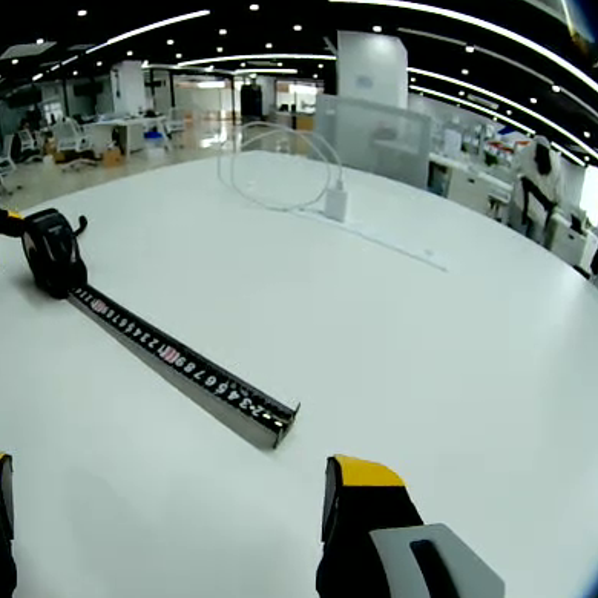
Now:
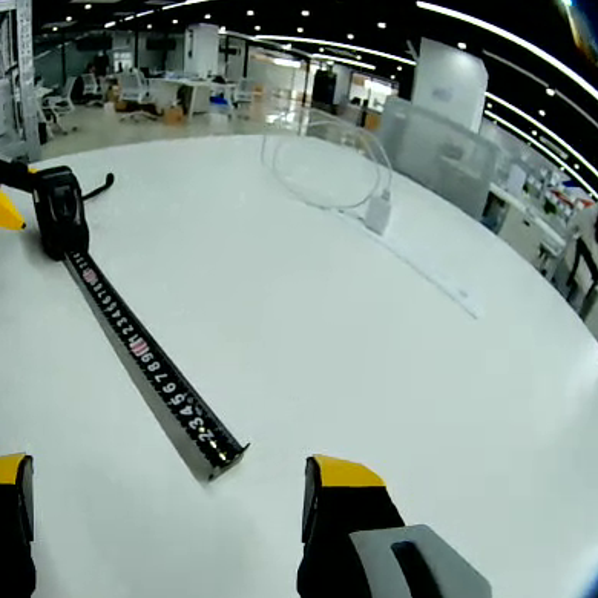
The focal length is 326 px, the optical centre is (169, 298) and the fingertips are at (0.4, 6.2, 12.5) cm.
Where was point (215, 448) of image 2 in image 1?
[269, 418]
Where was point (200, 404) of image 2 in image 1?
[243, 386]
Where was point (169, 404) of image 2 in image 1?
[216, 393]
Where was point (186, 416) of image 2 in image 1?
[234, 400]
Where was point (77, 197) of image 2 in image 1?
[70, 235]
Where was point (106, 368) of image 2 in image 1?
[140, 381]
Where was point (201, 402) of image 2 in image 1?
[244, 384]
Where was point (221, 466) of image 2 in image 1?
[283, 430]
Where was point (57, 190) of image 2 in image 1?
[51, 231]
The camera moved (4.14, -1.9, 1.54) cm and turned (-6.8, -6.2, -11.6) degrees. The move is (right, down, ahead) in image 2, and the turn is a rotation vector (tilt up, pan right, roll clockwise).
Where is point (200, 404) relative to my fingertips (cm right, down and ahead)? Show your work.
Match in image 1: (243, 386)
Lens distortion: small
Without the rotation = (243, 386) rotated by (6.8, 6.2, 11.6) degrees = (263, 364)
Parallax in x = 263 - 200 = 63 px
Pixels from centre = 263 - 169 = 94 px
Depth = (focal length * move right - pixels from centre * move ahead) / parallax = (326 * 4.14 - 94 * 1.54) / 63 = (1349.64 - 144.76) / 63 = 1204.88 / 63 = 19.1 cm
Right of the camera ~ 1.8 cm
Down from the camera ~ 6.4 cm
From the fingertips = (right, down, depth) - fingertips = (1.8, 6.4, 19.1) - (0.4, 6.2, 12.5) = (1.4, 0.2, 6.6) cm
Is that point where the fingertips would close? no
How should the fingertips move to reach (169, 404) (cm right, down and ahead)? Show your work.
Match in image 1: (216, 393)
Lens distortion: small
Without the rotation = (216, 393) rotated by (6.8, 6.2, 11.6) degrees = (234, 365)
Parallax in x = 234 - 169 = 65 px
Pixels from centre = 234 - 169 = 65 px
Depth = (focal length * move right - pixels from centre * move ahead) / parallax = (326 * 4.14 - 65 * 1.54) / 65 = (1349.64 - 100.1) / 65 = 1249.54 / 65 = 19.2 cm
Right of the camera ~ 0.0 cm
Down from the camera ~ 6.5 cm
From the fingertips = (right, down, depth) - fingertips = (0.0, 6.5, 19.2) - (0.4, 6.2, 12.5) = (-0.4, 0.3, 6.7) cm
Is that point where the fingertips would close? no
